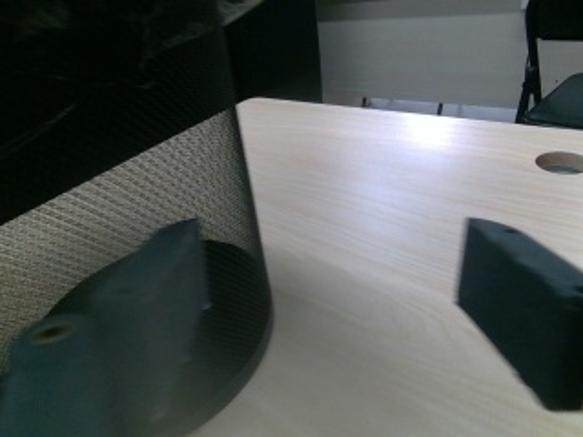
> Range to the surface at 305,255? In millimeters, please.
358 mm
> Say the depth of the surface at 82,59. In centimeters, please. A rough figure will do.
14 cm
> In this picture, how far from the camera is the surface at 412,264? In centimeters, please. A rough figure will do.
33 cm
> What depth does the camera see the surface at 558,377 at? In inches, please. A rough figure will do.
3 in
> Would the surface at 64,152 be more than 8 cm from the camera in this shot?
yes
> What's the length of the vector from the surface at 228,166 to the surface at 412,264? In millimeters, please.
190 mm
